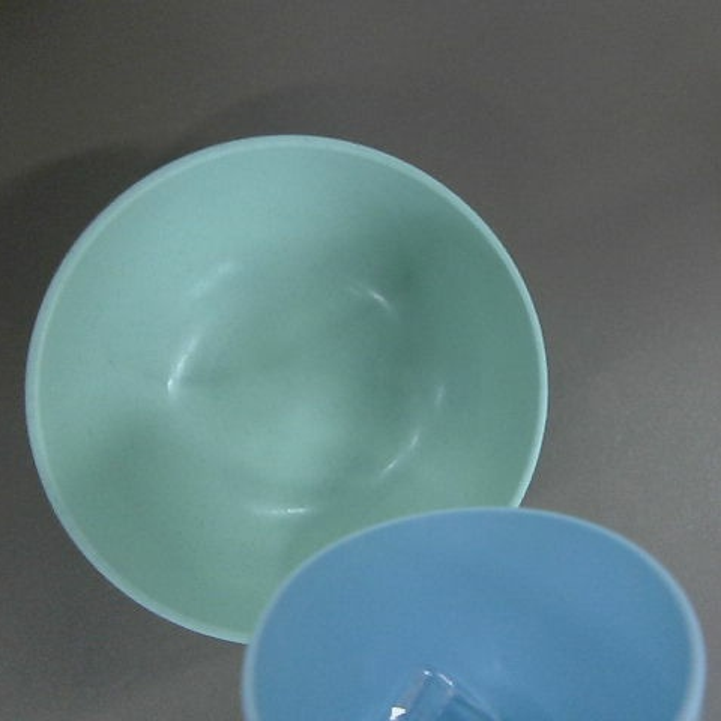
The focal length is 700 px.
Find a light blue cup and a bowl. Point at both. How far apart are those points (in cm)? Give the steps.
Light blue cup: pixel (473, 615), depth ≈ 17.1 cm
Bowl: pixel (287, 356), depth ≈ 23.5 cm
Offset in the image plane ≈ 8.6 cm
Depth offset = 23.5 - 17.1 = 6.4 cm
Distance = √(offset in the image plane² + depth offset²) = √(8.6² + 6.4²) = 10.7 cm
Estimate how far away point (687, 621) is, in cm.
18.6
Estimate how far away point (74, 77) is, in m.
0.227
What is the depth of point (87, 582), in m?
0.222
